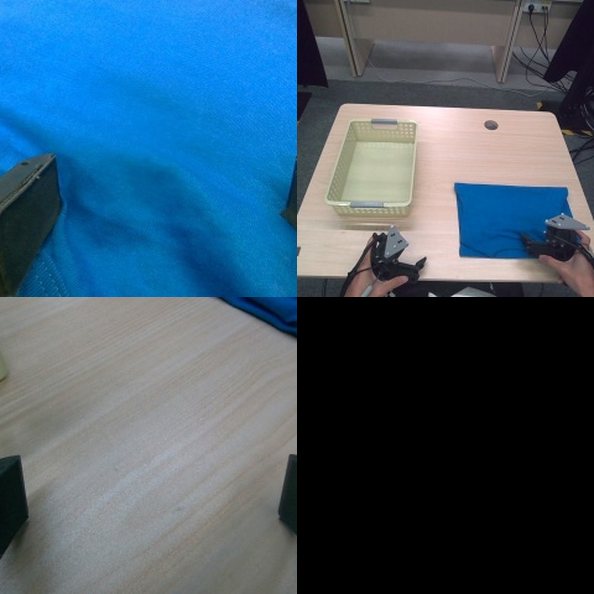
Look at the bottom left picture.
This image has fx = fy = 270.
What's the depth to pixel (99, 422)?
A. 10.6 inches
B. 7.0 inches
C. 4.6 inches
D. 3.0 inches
C. 4.6 inches
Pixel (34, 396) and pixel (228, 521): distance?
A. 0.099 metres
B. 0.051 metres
A. 0.099 metres
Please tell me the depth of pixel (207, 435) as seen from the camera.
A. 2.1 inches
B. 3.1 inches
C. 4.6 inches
C. 4.6 inches
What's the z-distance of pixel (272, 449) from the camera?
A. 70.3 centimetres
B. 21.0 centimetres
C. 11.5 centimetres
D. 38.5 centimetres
C. 11.5 centimetres
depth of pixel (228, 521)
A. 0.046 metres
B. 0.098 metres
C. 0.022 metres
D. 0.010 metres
B. 0.098 metres
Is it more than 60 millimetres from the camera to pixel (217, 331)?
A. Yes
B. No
A. Yes
